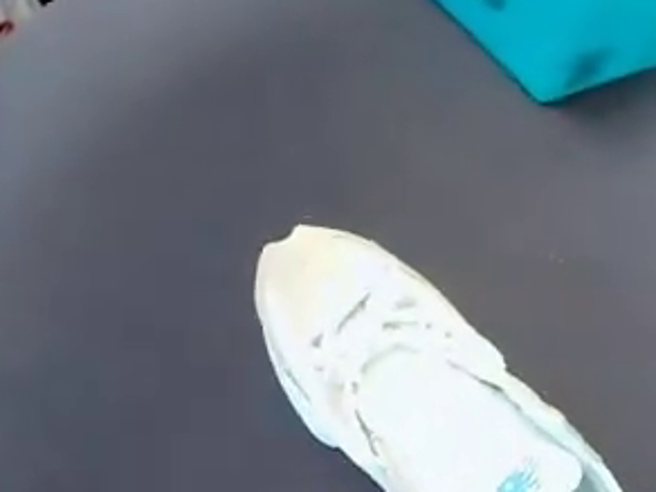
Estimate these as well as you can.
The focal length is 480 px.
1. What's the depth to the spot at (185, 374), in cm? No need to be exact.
30 centimetres
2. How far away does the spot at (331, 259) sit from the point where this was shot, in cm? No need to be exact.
24 centimetres
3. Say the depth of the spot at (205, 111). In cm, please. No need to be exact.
40 centimetres
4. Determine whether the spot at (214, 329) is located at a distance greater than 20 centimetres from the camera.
Yes
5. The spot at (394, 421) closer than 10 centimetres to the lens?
No
